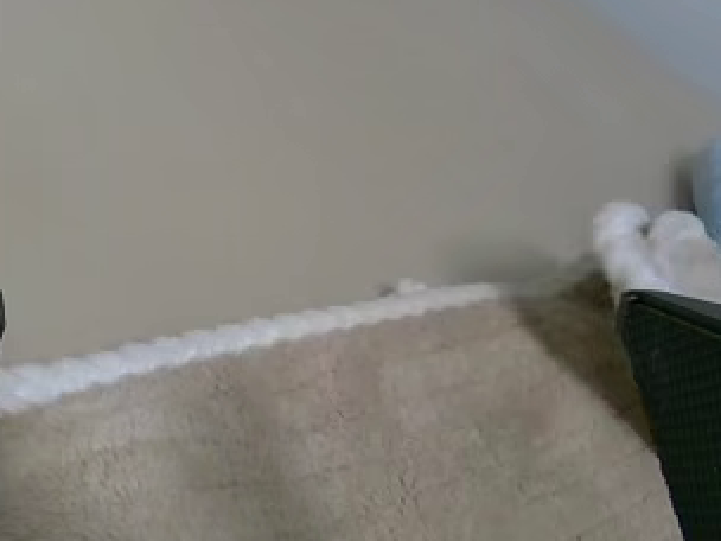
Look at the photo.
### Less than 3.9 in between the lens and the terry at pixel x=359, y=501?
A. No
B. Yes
A. No

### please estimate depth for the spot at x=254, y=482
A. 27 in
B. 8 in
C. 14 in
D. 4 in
B. 8 in

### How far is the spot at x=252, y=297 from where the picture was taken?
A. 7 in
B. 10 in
B. 10 in

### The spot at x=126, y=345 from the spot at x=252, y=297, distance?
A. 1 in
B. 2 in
B. 2 in

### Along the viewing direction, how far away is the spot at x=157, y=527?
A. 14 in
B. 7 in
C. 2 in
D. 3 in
B. 7 in

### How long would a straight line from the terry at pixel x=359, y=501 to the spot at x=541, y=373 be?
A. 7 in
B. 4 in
B. 4 in

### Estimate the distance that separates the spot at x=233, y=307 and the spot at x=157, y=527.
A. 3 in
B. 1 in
A. 3 in

